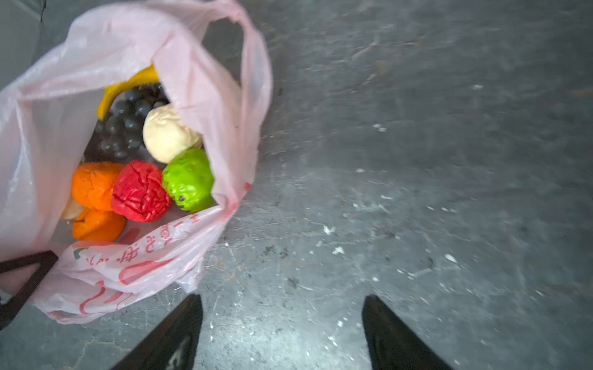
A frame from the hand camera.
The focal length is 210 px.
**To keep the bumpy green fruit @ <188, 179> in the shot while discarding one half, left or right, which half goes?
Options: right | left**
right

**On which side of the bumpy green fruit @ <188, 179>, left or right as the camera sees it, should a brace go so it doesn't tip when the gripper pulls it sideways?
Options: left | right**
right

